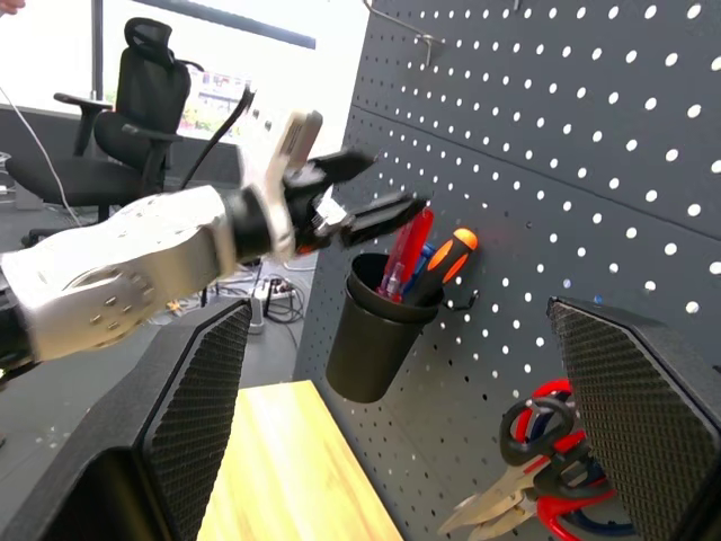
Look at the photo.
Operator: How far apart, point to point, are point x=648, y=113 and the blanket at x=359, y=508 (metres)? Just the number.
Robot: No blanket visible
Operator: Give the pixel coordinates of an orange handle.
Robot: x=450, y=250
